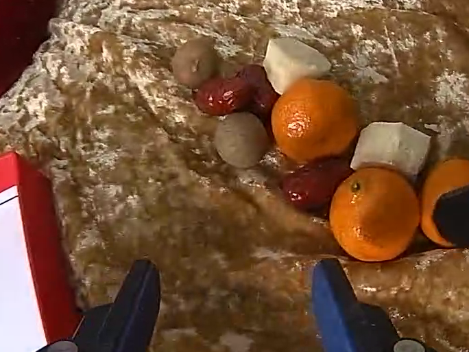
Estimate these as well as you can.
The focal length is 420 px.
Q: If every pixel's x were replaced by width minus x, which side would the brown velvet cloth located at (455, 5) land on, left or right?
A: left
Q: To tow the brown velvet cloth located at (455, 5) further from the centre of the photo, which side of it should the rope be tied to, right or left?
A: right
